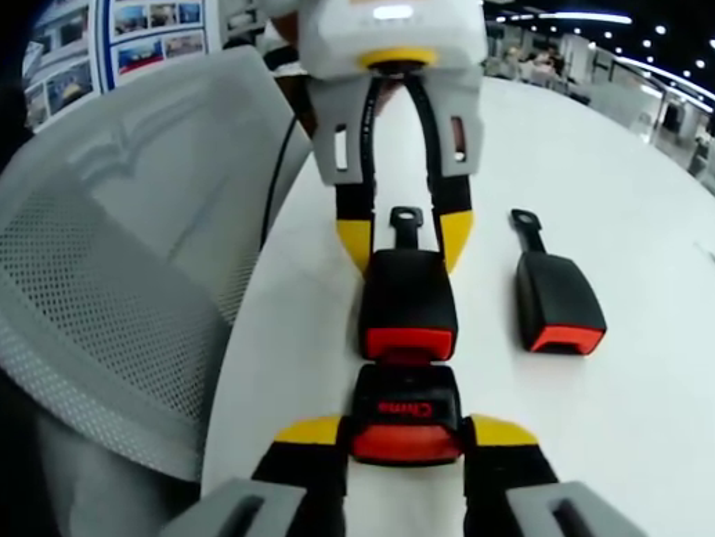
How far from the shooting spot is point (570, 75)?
2.946m

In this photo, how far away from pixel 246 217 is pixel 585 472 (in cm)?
34.4

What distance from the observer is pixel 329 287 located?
0.206 meters

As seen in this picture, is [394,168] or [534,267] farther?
[394,168]

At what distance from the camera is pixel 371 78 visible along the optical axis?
134mm

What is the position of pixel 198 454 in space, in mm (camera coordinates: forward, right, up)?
(135, -103, -110)

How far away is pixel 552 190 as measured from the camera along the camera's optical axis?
0.972 feet

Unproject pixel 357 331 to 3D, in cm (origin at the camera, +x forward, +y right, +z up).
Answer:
(17.7, 0.0, -3.9)

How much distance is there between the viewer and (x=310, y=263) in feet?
0.739

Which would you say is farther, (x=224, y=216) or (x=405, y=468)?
(x=224, y=216)

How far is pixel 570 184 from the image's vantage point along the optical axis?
31.1cm

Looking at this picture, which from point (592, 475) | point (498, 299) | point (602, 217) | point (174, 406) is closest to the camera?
point (592, 475)

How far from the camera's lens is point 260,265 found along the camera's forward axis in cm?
23.0

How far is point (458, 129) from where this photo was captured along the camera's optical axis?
0.145m

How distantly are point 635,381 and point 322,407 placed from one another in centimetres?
20.8

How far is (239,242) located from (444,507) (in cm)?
26.6

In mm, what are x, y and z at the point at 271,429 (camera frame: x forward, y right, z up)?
(135, -48, -84)

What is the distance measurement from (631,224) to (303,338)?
0.394 metres

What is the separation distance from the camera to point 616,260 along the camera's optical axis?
202 mm

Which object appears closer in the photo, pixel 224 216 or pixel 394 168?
pixel 224 216

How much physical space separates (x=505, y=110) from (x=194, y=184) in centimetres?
73.6

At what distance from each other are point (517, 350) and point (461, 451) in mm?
81

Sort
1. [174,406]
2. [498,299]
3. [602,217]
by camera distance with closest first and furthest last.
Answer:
[174,406] < [498,299] < [602,217]
